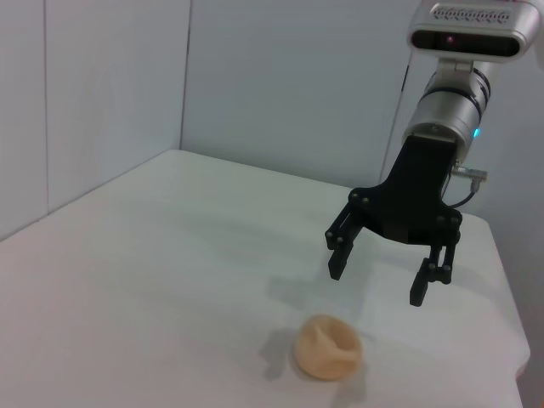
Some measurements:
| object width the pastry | 6 cm |
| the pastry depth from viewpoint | 45 cm |
